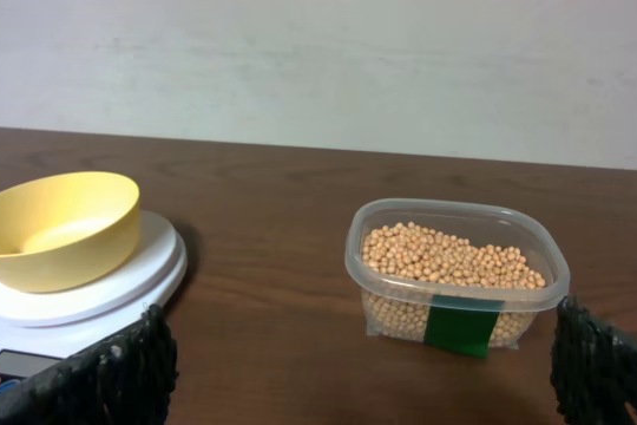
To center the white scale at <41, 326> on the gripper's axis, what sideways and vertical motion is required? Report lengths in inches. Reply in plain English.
Move 8.7 in left and 4.4 in down.
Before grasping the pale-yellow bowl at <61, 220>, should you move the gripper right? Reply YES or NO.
NO
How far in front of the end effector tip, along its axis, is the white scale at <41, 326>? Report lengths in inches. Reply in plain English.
Around 5.3 in to go.
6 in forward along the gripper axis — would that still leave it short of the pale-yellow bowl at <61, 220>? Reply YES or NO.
YES
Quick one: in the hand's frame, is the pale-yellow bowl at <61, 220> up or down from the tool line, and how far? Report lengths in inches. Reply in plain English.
It's 2.9 in down in the gripper's frame.
